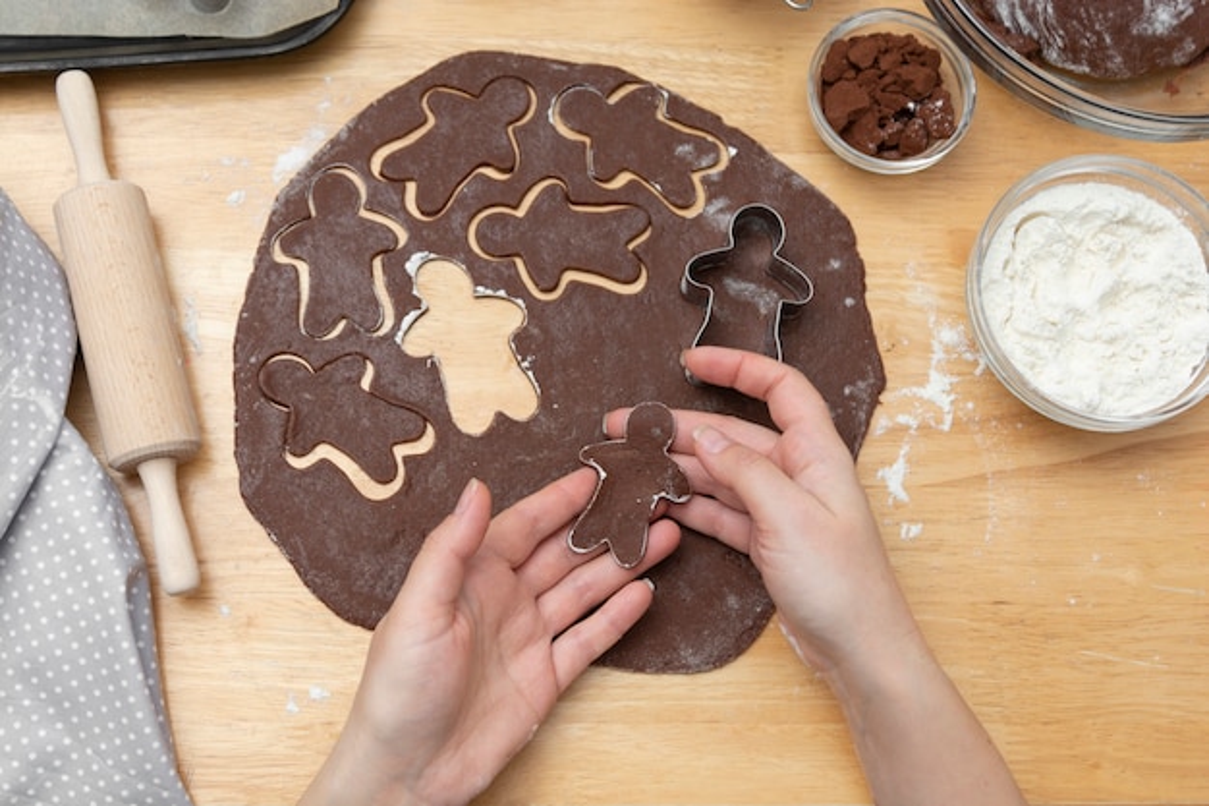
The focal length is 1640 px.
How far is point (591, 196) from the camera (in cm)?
80.2
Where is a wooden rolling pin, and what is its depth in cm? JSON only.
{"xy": [128, 333], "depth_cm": 74.3}
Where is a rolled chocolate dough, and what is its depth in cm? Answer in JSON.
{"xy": [564, 343], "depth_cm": 78.7}
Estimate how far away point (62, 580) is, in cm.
73.1
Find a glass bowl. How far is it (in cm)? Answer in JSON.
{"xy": [949, 80], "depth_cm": 80.9}
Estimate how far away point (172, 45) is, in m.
0.782
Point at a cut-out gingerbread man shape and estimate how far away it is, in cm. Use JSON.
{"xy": [470, 346], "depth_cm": 78.8}
